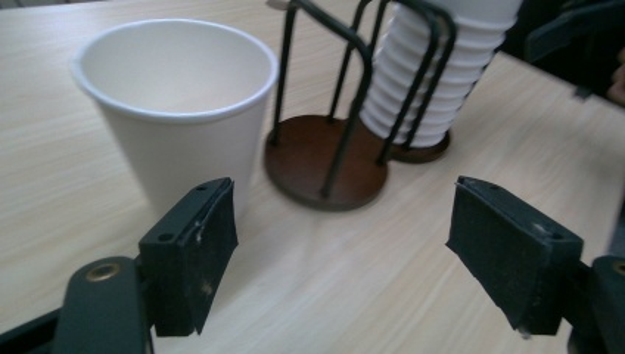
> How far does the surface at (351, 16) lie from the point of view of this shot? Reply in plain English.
Its depth is about 53 centimeters.
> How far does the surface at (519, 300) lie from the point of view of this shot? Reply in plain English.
Its depth is about 7 centimeters.
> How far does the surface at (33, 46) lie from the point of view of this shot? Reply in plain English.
Its depth is about 31 centimeters.
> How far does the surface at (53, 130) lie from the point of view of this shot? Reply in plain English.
Its depth is about 25 centimeters.
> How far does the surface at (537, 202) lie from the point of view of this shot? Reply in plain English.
Its depth is about 29 centimeters.
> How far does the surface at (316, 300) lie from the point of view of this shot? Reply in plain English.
Its depth is about 19 centimeters.
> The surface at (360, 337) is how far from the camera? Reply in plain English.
It's roughly 18 centimeters from the lens.
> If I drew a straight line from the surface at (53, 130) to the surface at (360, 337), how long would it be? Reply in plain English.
I'd say 27 centimeters.
